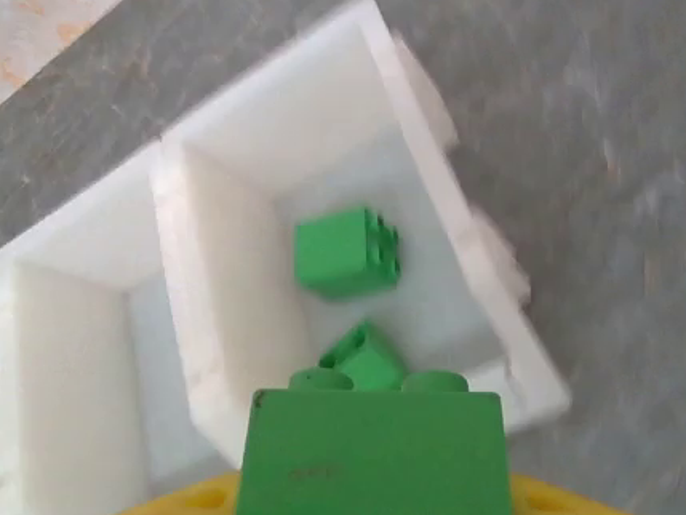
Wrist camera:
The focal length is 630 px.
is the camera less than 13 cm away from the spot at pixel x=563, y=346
No
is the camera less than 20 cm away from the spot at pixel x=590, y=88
No
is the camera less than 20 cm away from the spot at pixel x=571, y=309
No
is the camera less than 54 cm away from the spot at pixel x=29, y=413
Yes
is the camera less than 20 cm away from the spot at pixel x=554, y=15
No
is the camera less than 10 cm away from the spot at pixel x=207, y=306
No
